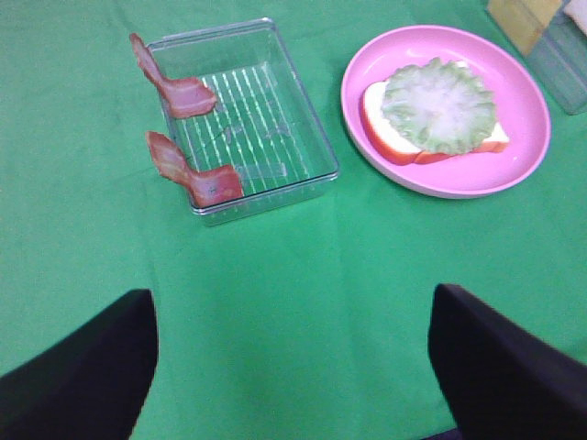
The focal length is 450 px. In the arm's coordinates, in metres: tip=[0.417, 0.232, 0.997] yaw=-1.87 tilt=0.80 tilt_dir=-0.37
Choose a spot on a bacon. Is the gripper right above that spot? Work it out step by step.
Bacon: at (188, 96)
Spot straight below the gripper: (257, 378)
Gap right in the picture ≈ -0.082 m
Gap up in the picture ≈ 0.271 m
Picture right, in the arm's axes = (cos(yaw), sin(yaw)) = (cos(-1.87), sin(-1.87)) = (-0.295, -0.956)
Picture up, in the arm's axes = (-sin(yaw), cos(yaw)) = (0.956, -0.295)
Move = gap right · picture right + gap up · picture up = -0.082 · (-0.295, -0.956) + 0.271 · (0.956, -0.295) = (0.283, -0.002) m
Goal = tip + move = (0.417, 0.232) + (0.283, -0.002) = (0.700, 0.230) m
Distance to move = √(0.283² + (-0.002)²) = 0.283 m
Lined up (within 0.02 m)? 0.283 ≥ 0.02, so no
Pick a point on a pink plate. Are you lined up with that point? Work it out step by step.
Pink plate: at (475, 174)
Spot straight below the gripper: (257, 378)
Gap right in the picture ≈ 0.210 m
Gap up in the picture ≈ 0.192 m
Picture right, in the arm's axes = (cos(yaw), sin(yaw)) = (cos(-1.87), sin(-1.87)) = (-0.295, -0.956)
Picture up, in the arm's axes = (-sin(yaw), cos(yaw)) = (0.956, -0.295)
Move = gap right · picture right + gap up · picture up = 0.210 · (-0.295, -0.956) + 0.192 · (0.956, -0.295) = (0.122, -0.257) m
Goal = tip + move = (0.417, 0.232) + (0.122, -0.257) = (0.539, -0.025) m
Distance to move = √(0.122² + (-0.257)²) = 0.284 m
Lined up (within 0.02 m)? 0.284 ≥ 0.02, so no
